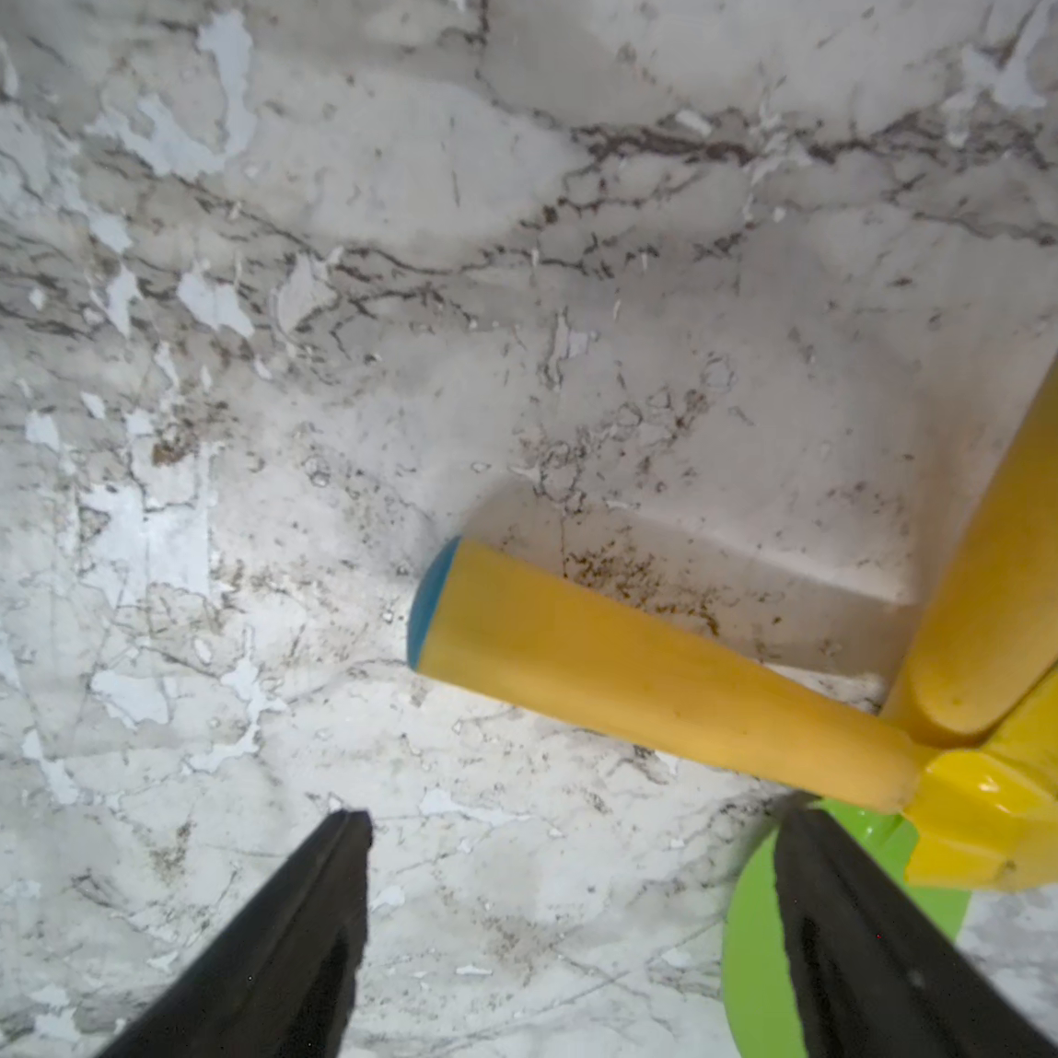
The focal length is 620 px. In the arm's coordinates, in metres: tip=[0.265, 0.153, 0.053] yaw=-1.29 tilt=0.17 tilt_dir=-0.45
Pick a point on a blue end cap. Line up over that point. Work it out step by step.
Blue end cap: at (429, 591)
Going straight down, the gripper lands at: (538, 667)
Error right in the image ~ -0.021 m
Error up in the image ~ 0.030 m
Image right, in the arm's axes = (cos(yaw), sin(yaw)) = (cos(-1.29), sin(-1.29)) = (0.277, -0.961)
Image up, in the arm's axes = (-sin(yaw), cos(yaw)) = (0.961, 0.277)
Move = error right * image right + error up * image up = -0.021 * (0.277, -0.961) + 0.030 * (0.961, 0.277) = (0.023, 0.028) m
Goal = tip + move = (0.265, 0.153) + (0.023, 0.028) = (0.288, 0.181) m
Distance to move = sqrt(0.023**2 + 0.028**2) = 0.036 m
Lined up already (within 0.02 m)? 0.036 >= 0.02, so no
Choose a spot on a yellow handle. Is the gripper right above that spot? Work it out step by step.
Yellow handle: at (521, 637)
Going straight down, the gripper lands at: (538, 667)
Error right in the image ~ -0.005 m
Error up in the image ~ 0.022 m
Image right, in the arm's axes = (cos(yaw), sin(yaw)) = (cos(-1.29), sin(-1.29)) = (0.277, -0.961)
Image up, in the arm's axes = (-sin(yaw), cos(yaw)) = (0.961, 0.277)
Move = error right * image right + error up * image up = -0.005 * (0.277, -0.961) + 0.022 * (0.961, 0.277) = (0.020, 0.011) m
Goal = tip + move = (0.265, 0.153) + (0.020, 0.011) = (0.285, 0.164) m
Distance to move = sqrt(0.020**2 + 0.011**2) = 0.023 m
Lined up (within 0.02 m)? 0.023 >= 0.02, so no
